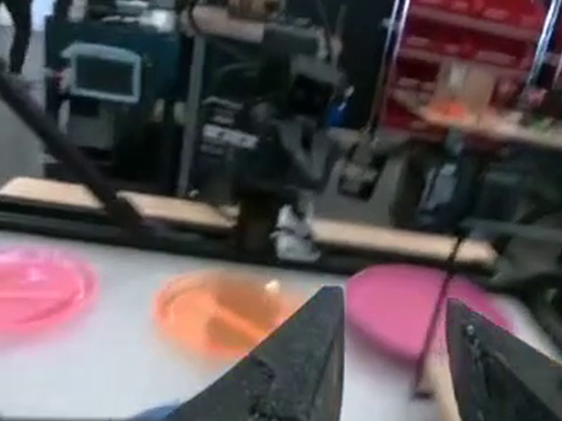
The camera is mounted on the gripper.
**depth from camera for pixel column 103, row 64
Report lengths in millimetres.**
approximately 2433 millimetres

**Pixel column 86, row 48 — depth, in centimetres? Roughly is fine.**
approximately 240 centimetres

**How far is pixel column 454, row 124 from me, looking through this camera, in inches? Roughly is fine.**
approximately 107 inches

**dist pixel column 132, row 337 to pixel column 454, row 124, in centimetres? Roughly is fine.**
approximately 249 centimetres

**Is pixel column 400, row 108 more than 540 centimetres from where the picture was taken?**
no

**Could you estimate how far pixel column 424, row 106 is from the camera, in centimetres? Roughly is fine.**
approximately 301 centimetres

